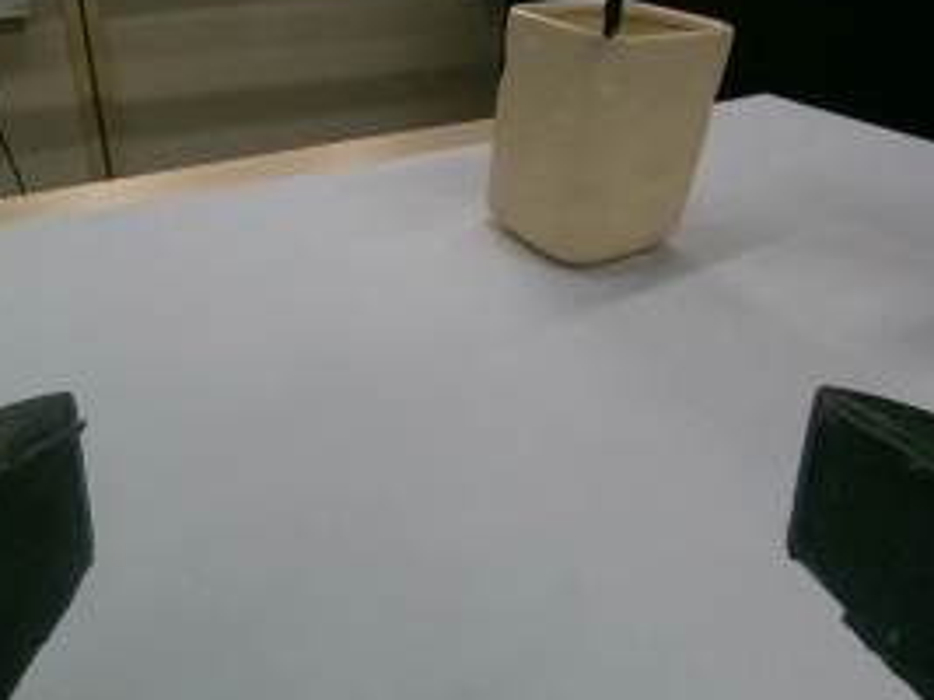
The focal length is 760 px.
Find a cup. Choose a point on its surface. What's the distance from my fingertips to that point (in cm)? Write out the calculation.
Where the fingertips would meet: pixel (429, 421), depth: about 11.4 cm
Cup: pixel (603, 99), depth: about 32.2 cm
Forward = object depth - fingertip depth = 32.2 - 11.4 = 20.8 cm
Right of the fingertips: about 9.2 cm
Down from the fingertips: about -12.3 cm
Total distance = sqrt(forward^2 + right^2 + down^2) = sqrt(20.8^2 + 9.2^2 + (-12.3)^2) = 25.9 cm
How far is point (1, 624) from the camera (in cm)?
7.0
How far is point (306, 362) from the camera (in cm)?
30.2
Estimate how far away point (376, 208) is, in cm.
43.0
